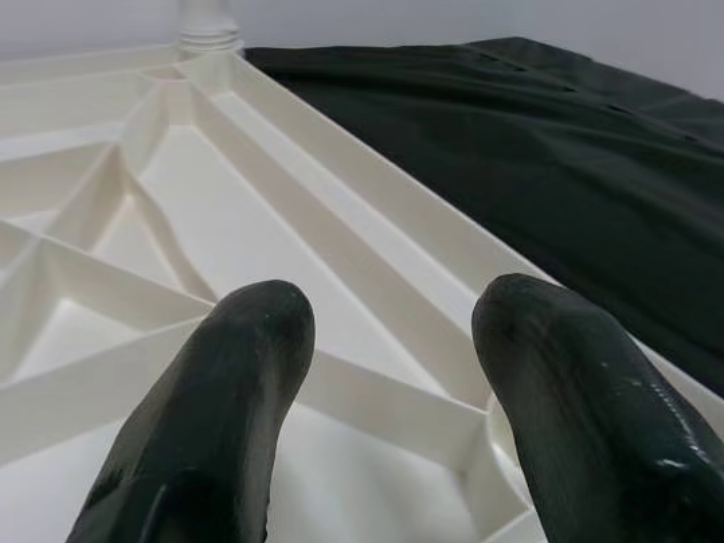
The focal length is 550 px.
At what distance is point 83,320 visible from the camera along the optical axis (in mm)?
213

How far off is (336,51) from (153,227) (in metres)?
0.31

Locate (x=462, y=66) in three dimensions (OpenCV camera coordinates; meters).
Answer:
(0.105, -0.217, 0.578)

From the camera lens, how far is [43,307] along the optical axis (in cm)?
21.0

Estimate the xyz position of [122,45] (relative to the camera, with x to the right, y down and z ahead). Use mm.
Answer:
(-192, -181, 428)

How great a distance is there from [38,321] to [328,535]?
0.14 m

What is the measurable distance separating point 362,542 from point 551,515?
4.00 inches

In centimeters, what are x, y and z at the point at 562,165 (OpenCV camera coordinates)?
(15.1, -8.0, 41.6)

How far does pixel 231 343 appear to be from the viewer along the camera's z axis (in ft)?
0.23

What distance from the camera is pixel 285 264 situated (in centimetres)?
26.3

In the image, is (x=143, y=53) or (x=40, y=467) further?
(x=143, y=53)

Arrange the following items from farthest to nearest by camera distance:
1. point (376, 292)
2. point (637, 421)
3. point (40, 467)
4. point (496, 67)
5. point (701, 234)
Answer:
point (496, 67) > point (701, 234) > point (376, 292) > point (40, 467) > point (637, 421)

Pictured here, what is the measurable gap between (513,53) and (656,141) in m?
0.23

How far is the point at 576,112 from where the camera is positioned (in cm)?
52.7

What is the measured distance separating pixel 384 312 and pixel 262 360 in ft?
0.54

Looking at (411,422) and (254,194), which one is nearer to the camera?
(411,422)

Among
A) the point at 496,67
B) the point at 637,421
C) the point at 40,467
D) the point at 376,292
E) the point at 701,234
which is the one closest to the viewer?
the point at 637,421

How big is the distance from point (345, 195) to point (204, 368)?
25.2 cm

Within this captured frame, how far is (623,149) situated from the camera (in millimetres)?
458

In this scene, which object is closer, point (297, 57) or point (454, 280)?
point (454, 280)

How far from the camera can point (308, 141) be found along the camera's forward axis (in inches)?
13.42

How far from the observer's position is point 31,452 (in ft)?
0.56

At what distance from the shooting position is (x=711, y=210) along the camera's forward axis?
38.1 cm
